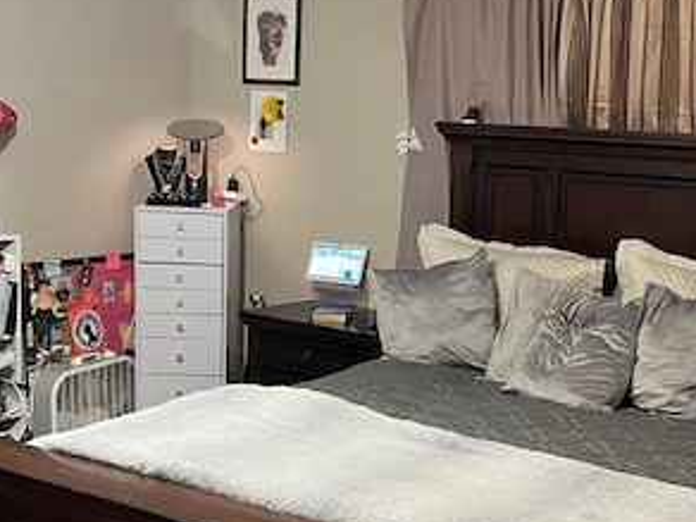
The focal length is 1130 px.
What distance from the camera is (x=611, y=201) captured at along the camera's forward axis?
3.84 m

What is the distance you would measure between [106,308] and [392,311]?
1.64m

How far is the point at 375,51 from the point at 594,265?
1434 millimetres

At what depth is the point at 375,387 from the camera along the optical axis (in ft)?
10.7

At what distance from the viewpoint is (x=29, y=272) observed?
179 inches

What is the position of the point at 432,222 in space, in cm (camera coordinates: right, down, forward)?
(33, -14, 434)

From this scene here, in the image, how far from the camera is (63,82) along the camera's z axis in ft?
15.3

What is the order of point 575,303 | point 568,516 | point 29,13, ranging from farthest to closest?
point 29,13 > point 575,303 > point 568,516

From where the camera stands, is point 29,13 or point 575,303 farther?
point 29,13

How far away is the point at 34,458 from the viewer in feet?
8.26

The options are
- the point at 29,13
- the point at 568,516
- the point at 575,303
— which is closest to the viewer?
the point at 568,516

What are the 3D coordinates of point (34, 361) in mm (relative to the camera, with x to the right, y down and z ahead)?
(-1240, 401, 4543)

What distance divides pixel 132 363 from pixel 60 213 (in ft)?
2.31

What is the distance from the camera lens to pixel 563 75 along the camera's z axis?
398cm

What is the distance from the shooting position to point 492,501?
2.23 meters

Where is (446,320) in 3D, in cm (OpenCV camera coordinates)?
(32, 19, 360)

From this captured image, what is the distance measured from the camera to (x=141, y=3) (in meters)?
4.93

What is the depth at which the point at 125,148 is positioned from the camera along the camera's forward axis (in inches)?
194

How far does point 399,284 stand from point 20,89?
1768mm

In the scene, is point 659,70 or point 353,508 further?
point 659,70

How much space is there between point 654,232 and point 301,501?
1972 millimetres

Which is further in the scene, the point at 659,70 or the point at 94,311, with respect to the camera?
the point at 94,311

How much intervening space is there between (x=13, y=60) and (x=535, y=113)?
6.56 feet
